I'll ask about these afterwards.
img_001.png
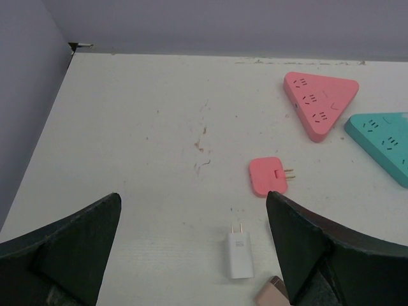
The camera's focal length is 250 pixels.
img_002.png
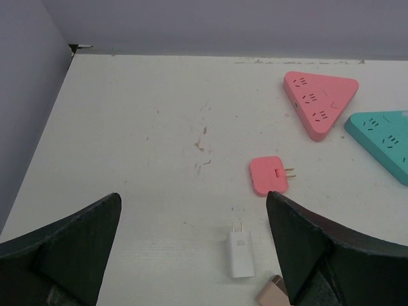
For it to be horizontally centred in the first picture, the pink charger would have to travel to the left.
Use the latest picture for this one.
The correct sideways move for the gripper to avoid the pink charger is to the left.
